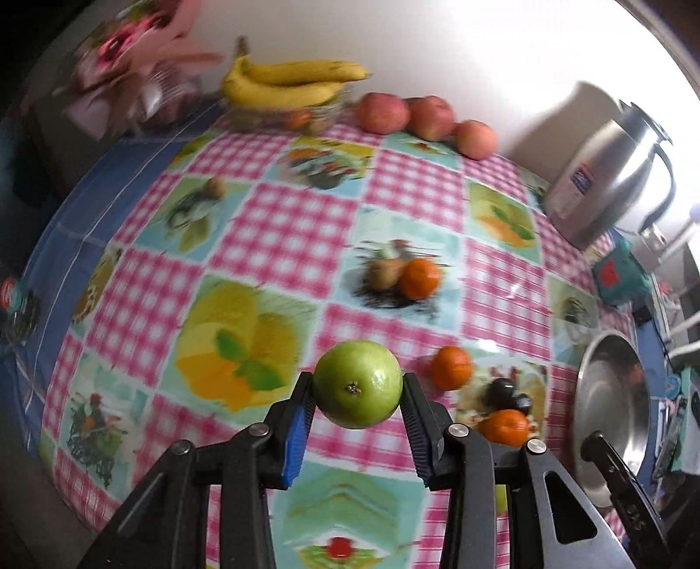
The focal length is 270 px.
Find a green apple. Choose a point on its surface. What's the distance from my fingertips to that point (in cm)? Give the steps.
Where the fingertips would meet: pixel (354, 378), depth ≈ 13.1 cm
Green apple: pixel (358, 378), depth ≈ 9.1 cm
Forward = object depth - fingertip depth = 9.1 - 13.1 = -4.0 cm
Right of the fingertips ≈ 0.2 cm
Down from the fingertips ≈ -1.0 cm
Straight-line distance = √(forward² + right² + down²) = √((-4.0)² + 0.2² + (-1.0)²) = 4.1 cm
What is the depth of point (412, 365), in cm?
21.6
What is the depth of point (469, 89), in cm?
29.8
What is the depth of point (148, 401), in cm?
17.0
